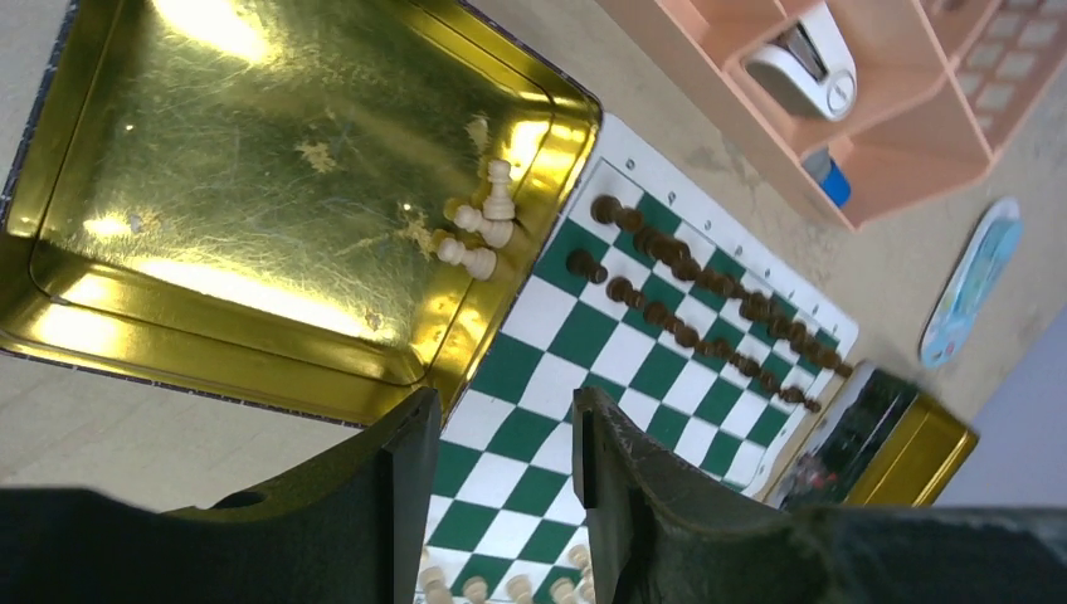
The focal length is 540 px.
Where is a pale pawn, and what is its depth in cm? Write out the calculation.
Position in the image: (495, 229)
Opposite edges: (455, 217), (510, 237)
Size in the image = sqrt((510 - 455)**2 + (237 - 217)**2) = 59 px
Physical size ~ 2.8 cm
Distance from the camera = focal length * physical size / size in the image = 540 * 2.8 / 59 = 25.6 cm
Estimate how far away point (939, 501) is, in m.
0.666
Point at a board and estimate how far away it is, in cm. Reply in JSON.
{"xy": [571, 342], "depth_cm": 33.0}
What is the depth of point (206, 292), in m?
0.230
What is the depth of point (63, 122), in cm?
18.3
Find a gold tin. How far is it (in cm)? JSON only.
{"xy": [268, 135], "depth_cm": 22.0}
